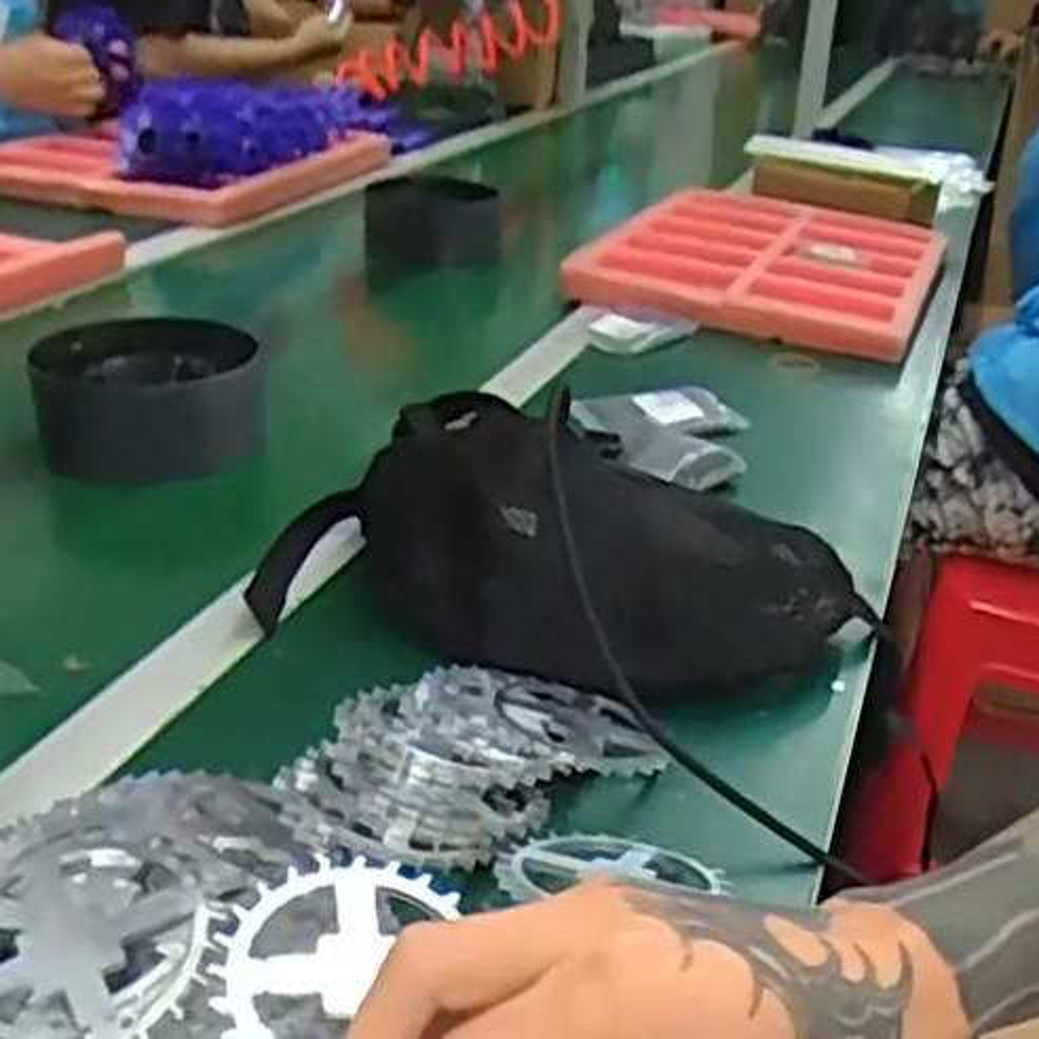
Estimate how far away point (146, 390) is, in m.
0.796
